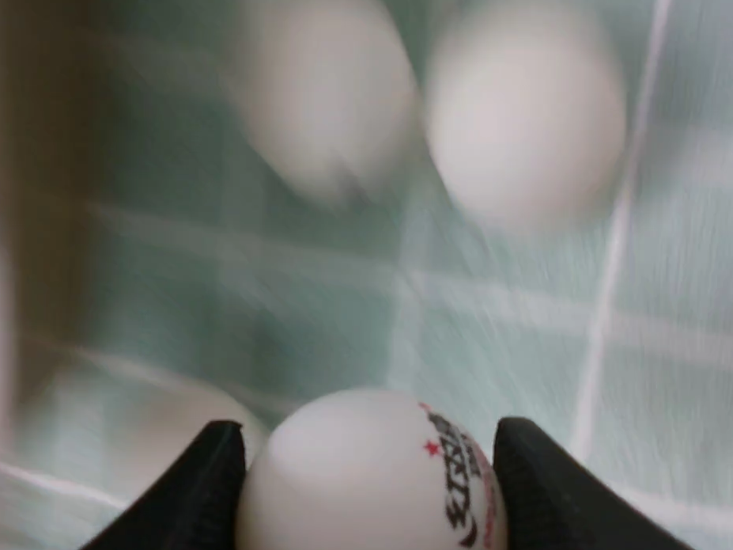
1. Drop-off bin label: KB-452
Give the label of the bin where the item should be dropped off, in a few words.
KB-452
2. Is the spot at 504,191 more distant from the camera than 500 mm? Yes or no?
no
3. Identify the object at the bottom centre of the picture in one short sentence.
It is a white ball with printed markings on it.
4. distance from camera to the gripped ball at 360,481? (Unit: millimetres)
92 mm
5. Give me the depth of the spot at 561,211. (Unit: millimetres)
188 mm
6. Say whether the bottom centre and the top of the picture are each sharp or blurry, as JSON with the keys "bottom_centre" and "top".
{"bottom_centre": "sharp", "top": "blurry"}
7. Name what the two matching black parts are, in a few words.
The gripper's fingers
